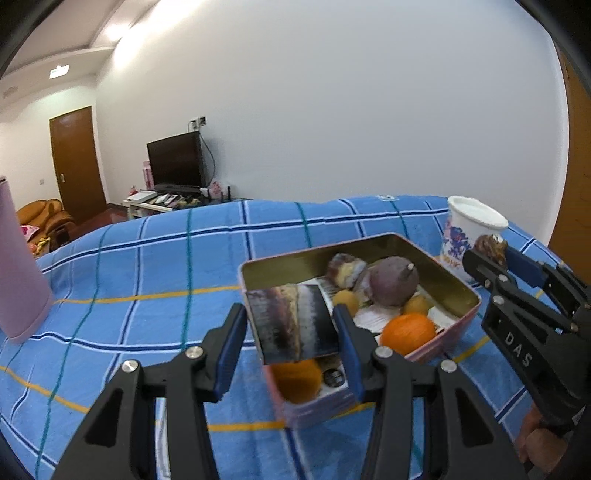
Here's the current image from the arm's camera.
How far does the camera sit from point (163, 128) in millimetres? 1692
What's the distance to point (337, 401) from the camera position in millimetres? 110
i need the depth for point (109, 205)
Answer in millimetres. 3221
